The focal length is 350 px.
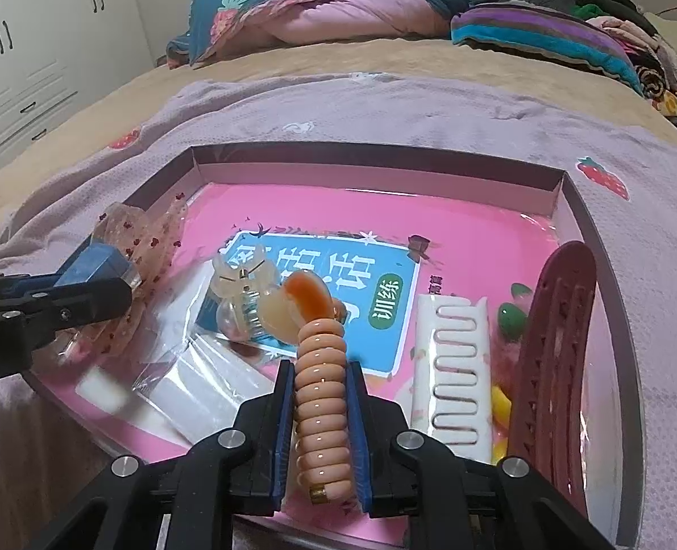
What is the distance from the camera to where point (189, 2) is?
67.14 inches

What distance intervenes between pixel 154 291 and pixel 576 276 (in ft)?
0.66

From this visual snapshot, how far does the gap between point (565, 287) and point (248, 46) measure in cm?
127.3

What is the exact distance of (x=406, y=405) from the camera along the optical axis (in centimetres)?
13.2

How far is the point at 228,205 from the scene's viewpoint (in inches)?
10.20

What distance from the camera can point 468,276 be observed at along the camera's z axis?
0.18 metres

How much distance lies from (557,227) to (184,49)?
4.809ft

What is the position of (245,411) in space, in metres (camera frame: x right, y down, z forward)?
(-0.025, 0.037, 0.089)

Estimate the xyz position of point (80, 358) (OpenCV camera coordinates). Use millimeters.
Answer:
(-155, 49, 164)

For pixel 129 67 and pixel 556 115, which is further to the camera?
pixel 129 67

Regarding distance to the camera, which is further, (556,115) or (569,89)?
(569,89)

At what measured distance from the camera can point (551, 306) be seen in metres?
0.10

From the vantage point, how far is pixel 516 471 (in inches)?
2.43

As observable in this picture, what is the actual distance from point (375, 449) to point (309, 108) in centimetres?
39.2

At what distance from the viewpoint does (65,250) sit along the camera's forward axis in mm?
244

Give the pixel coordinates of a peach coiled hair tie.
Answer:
[320, 390]

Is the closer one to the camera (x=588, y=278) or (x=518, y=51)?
(x=588, y=278)

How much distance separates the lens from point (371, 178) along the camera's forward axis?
0.810 ft
